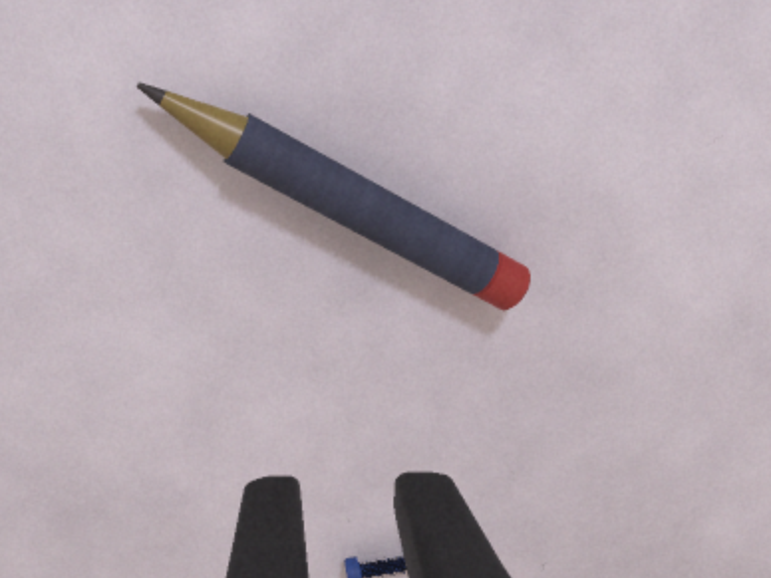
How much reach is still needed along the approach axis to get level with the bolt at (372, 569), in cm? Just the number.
11.4

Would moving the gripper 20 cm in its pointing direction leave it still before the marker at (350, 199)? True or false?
false

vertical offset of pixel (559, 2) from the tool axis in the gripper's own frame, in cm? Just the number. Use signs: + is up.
4.2

